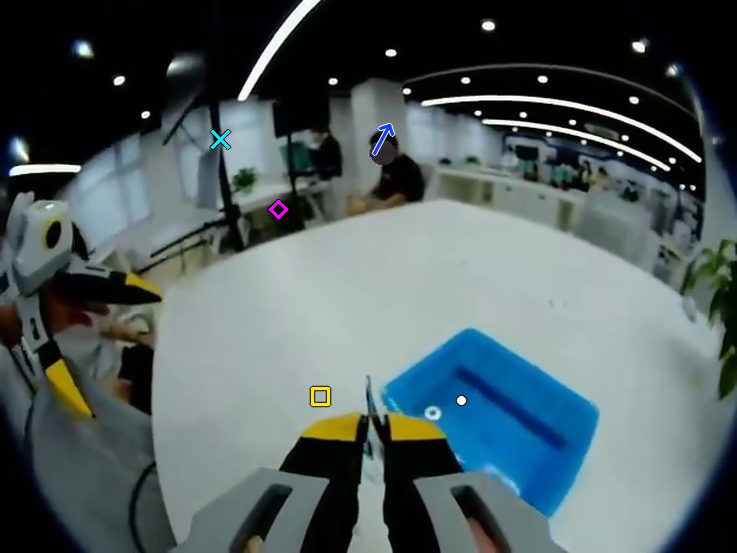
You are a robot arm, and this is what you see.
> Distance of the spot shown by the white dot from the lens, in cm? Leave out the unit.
22.2
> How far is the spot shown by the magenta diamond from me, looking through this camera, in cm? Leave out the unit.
224.0
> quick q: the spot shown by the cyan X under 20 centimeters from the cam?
no
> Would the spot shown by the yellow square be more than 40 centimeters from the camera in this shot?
no
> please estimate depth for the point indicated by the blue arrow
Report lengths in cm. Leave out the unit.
321.7
